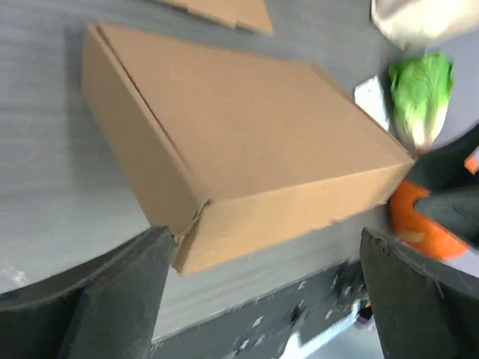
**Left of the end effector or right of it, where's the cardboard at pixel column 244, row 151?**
The answer is left.

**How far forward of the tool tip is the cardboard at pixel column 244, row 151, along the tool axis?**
Roughly 7.0cm.

